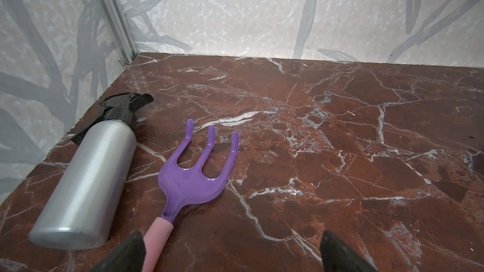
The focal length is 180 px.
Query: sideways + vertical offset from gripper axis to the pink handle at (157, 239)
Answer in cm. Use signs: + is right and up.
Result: -6.0, -4.5
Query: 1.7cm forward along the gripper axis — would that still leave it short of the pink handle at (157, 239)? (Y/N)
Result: Y
